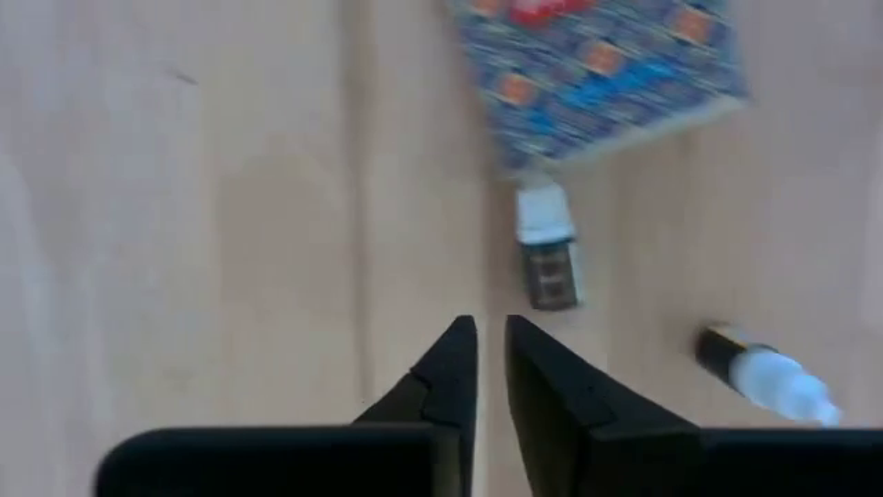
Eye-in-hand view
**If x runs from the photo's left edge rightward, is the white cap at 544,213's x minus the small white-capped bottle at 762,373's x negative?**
yes

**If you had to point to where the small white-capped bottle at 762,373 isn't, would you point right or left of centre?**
left

